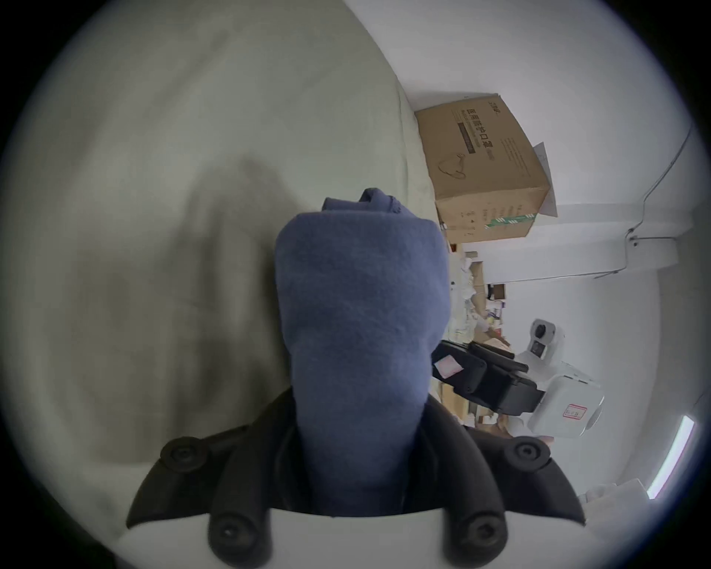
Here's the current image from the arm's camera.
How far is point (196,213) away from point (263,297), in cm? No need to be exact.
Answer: about 5 centimeters
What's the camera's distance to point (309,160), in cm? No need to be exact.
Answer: about 12 centimeters
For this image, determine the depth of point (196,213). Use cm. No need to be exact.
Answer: about 6 centimeters
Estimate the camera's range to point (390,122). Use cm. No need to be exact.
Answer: about 32 centimeters
